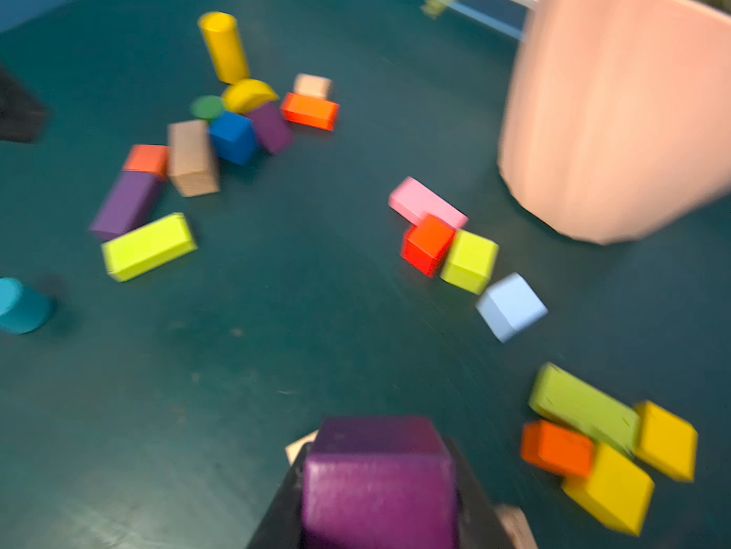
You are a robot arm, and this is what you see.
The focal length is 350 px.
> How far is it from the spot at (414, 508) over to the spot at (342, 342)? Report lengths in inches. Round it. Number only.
8
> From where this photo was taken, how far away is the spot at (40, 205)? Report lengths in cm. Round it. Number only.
32
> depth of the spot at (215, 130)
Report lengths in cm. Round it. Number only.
33
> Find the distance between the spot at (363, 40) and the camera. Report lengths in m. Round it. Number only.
0.44
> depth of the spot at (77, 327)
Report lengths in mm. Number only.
275
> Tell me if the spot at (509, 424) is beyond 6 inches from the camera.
yep
